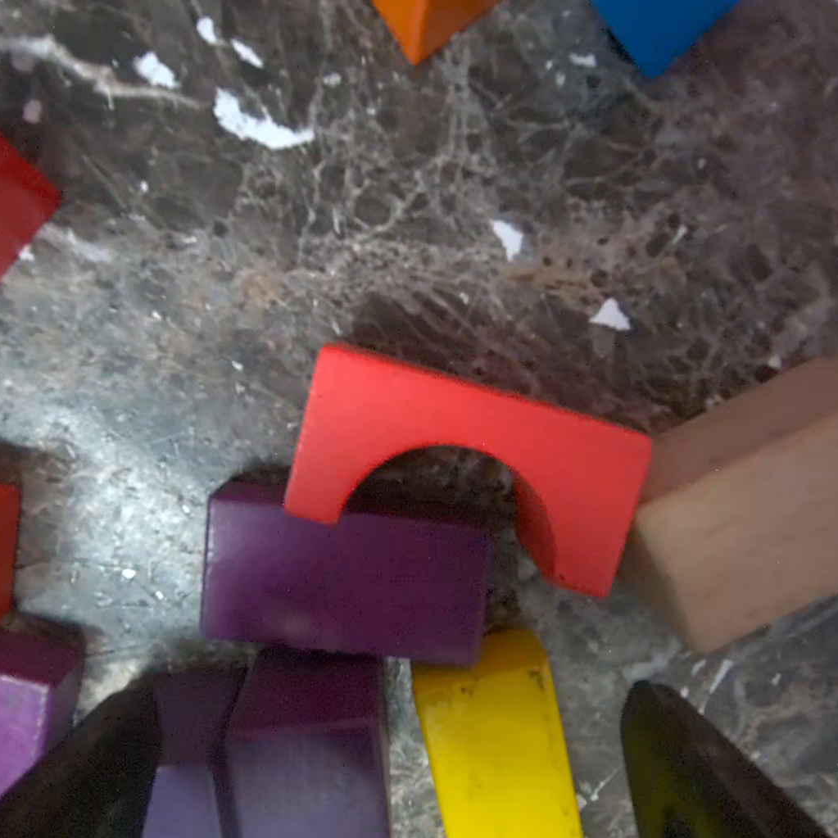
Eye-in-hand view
**Using pixel coordinates with the origin at the top-left corner, does the plain wood block at (828, 473) have a larger x value than the purple cube at (375, 586)?**
yes

**If the image were rotated 180 degrees, which side of the purple cube at (375, 586) would the plain wood block at (828, 473) be on, left or right?**
left

